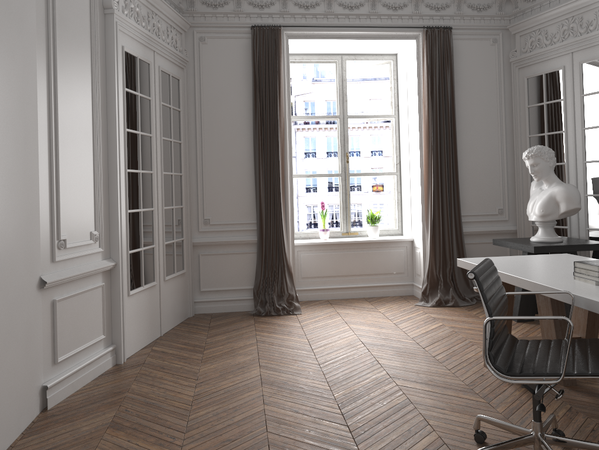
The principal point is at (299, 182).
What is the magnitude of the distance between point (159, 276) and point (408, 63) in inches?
149

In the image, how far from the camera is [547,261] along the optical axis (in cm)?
365

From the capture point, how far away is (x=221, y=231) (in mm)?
5685

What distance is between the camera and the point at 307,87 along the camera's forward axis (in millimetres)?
9426

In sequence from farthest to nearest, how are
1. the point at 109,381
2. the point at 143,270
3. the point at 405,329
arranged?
1. the point at 405,329
2. the point at 143,270
3. the point at 109,381

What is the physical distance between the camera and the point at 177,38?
5.30 meters

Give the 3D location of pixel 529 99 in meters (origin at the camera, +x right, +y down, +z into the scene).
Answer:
(2.58, -0.93, 5.82)

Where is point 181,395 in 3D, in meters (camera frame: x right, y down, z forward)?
(-0.77, 1.37, 3.35)

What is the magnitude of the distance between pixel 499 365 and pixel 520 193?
13.6 ft

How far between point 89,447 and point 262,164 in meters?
3.45

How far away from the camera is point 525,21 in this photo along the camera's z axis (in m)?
5.76

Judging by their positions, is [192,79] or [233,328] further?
[192,79]

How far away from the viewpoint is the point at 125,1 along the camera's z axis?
4.25m

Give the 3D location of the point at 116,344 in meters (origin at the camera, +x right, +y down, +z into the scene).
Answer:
(-1.42, 1.25, 4.01)

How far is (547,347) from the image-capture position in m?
2.44

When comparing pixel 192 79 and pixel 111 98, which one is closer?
pixel 111 98

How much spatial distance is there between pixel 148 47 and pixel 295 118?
2.25m

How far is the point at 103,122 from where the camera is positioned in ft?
13.1

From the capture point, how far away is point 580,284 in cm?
280

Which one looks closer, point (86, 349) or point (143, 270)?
point (86, 349)

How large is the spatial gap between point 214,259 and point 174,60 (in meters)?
2.15

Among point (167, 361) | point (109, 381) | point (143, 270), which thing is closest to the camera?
point (109, 381)

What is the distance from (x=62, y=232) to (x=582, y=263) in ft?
10.5
